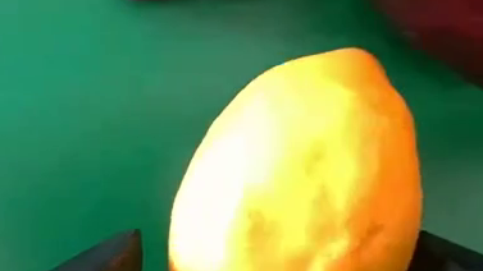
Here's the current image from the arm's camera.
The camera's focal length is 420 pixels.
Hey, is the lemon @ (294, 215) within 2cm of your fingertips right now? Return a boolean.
False
